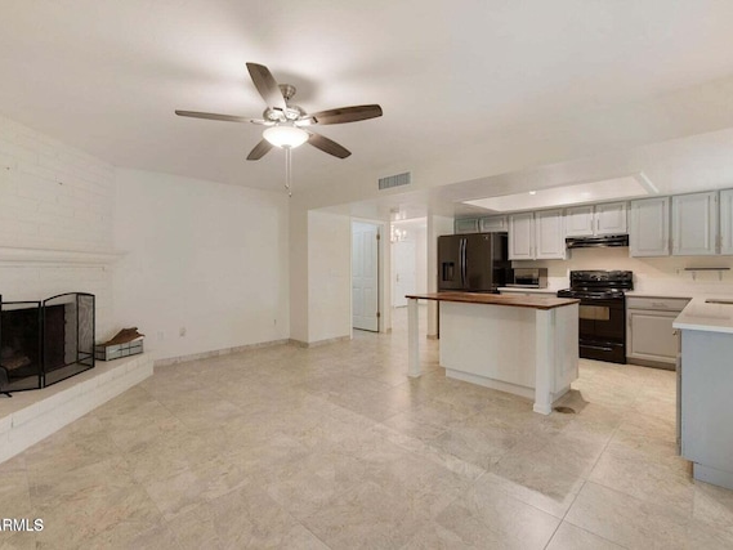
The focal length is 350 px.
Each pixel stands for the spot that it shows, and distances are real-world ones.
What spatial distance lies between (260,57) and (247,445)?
257cm

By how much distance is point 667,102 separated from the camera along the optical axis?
250cm

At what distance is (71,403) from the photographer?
2892 millimetres

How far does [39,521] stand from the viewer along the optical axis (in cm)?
175

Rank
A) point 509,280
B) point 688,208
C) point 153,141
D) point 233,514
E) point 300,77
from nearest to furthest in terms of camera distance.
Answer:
point 233,514 → point 300,77 → point 153,141 → point 688,208 → point 509,280

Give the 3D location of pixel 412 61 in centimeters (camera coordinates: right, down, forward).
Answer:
(28, -130, 213)

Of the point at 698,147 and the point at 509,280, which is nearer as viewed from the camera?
the point at 698,147

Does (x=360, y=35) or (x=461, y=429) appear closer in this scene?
(x=360, y=35)

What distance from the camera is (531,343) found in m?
3.37

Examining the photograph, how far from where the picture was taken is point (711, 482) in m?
2.09

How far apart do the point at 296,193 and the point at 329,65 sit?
141 inches

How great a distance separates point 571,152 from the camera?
9.44 feet

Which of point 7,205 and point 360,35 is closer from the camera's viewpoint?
point 360,35

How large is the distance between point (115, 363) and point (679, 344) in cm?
483

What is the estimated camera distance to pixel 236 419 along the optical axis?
9.69ft

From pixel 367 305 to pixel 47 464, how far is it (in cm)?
530

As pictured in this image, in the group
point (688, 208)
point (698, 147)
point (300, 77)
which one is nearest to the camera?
point (300, 77)

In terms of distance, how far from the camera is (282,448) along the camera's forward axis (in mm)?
2474

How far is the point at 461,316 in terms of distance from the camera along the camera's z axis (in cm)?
388

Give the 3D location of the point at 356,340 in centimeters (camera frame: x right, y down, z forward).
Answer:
(-19, 115, 612)

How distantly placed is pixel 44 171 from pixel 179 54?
7.57 feet

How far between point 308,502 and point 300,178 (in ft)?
12.8

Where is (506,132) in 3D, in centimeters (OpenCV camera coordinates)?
(125, -128, 314)
